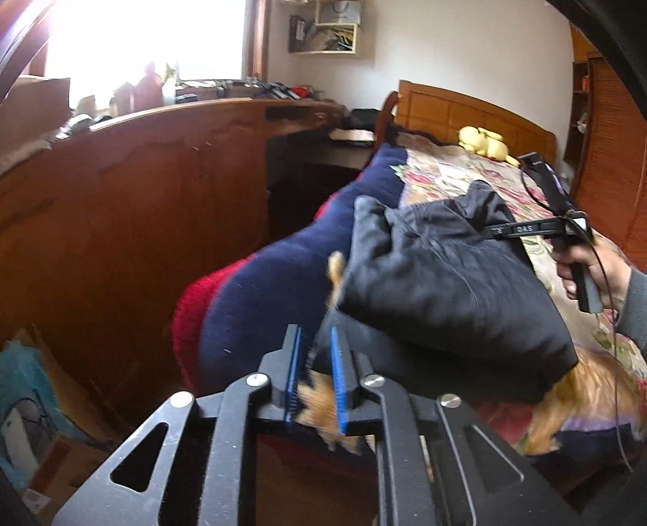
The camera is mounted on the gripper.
Q1. what depth is pixel x=369, y=115 at
Write numbers in words.
A1. fifty-seven inches

Q2. Estimate how far from the lens pixel x=173, y=237 is. Write numbers in words.
A2. twenty-four inches

Q3. what is distance of pixel x=417, y=186 to the camera
Write numbers in words.
A3. twenty-five inches

